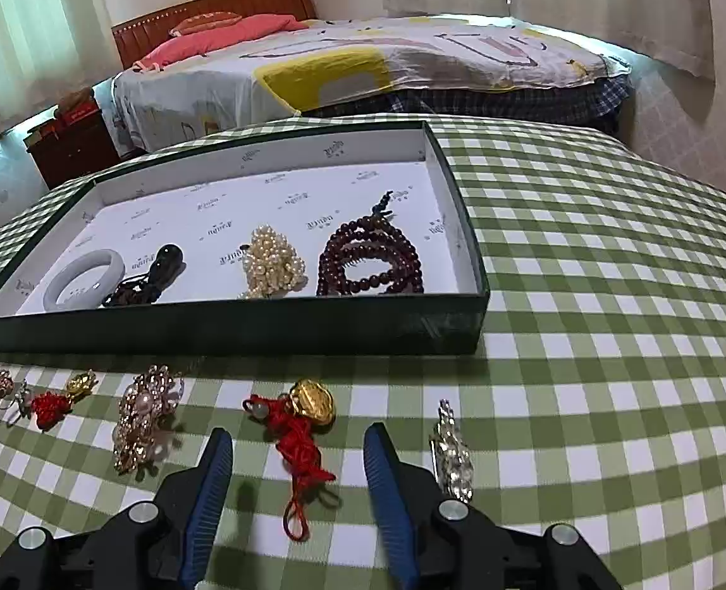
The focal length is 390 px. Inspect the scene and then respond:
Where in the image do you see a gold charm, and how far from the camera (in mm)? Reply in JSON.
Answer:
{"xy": [310, 408], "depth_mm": 139}

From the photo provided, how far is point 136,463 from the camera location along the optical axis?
0.410 feet

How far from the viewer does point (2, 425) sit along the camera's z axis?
0.141 metres

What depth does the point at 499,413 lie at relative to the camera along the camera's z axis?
14.1 cm

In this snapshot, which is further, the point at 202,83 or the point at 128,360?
the point at 202,83

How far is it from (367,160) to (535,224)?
0.485ft

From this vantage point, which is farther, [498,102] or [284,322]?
[498,102]

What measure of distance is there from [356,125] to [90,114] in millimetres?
2040

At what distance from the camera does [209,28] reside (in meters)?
1.658

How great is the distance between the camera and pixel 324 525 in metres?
0.112

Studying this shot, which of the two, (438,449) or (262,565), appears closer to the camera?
(262,565)

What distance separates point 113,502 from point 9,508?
0.070 m

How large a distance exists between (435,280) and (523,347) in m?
0.058

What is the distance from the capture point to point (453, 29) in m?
1.021

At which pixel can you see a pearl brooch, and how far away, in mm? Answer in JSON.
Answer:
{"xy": [146, 415], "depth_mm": 131}

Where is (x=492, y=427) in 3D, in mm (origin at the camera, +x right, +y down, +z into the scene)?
(51, 48, 137)

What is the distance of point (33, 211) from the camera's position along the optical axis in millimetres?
402

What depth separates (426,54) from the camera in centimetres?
59.8

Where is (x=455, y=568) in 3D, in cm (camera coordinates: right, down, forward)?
(1.9, 4.9, 5.7)
